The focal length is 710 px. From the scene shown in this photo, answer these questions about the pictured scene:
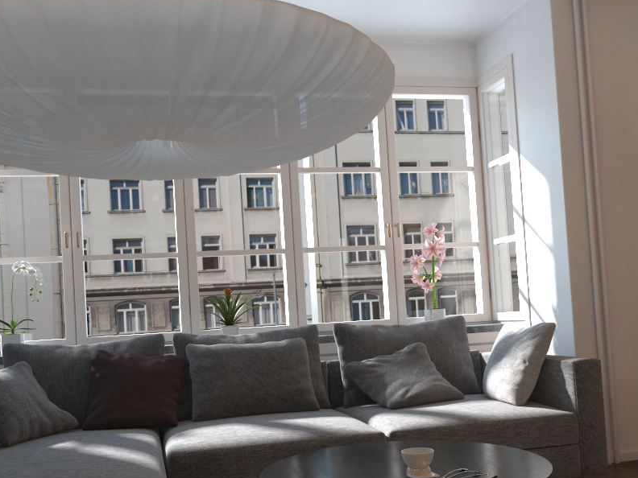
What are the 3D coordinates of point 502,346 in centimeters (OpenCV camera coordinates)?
(97, 57, 375)

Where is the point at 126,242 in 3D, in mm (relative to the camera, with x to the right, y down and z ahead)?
(-15966, 320, 59196)

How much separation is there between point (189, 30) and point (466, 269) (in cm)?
5292

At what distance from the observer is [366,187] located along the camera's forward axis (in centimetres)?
5549

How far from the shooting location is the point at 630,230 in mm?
4188

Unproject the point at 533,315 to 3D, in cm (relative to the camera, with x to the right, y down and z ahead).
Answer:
(134, 48, 444)

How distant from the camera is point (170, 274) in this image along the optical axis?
58778 mm

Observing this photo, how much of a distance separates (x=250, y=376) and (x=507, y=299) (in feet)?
90.8

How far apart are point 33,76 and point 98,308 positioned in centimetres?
5986

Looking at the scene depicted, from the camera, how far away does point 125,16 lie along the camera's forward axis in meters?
1.52

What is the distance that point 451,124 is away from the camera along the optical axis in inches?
2154

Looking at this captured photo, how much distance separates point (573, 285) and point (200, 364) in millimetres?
2133

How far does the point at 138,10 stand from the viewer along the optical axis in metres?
1.52

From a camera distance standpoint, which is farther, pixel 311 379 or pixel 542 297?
pixel 542 297

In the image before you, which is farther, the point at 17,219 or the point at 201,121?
the point at 17,219

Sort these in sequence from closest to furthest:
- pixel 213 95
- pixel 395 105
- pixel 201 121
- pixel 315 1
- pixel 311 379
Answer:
pixel 213 95 < pixel 201 121 < pixel 311 379 < pixel 315 1 < pixel 395 105

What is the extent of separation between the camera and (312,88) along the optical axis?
6.04 feet

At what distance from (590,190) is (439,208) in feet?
166

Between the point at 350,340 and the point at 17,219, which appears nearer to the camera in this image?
the point at 350,340

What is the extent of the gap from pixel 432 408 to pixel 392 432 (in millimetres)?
446

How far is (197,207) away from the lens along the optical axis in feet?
194

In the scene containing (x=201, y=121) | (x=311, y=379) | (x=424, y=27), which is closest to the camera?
(x=201, y=121)

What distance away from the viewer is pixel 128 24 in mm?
1529
